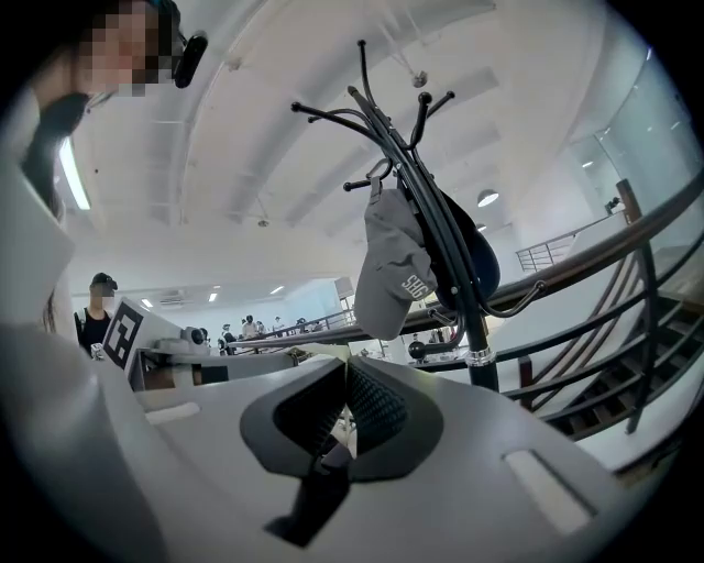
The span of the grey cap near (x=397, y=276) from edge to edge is 9.8cm.
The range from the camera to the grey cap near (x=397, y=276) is 23.8cm.
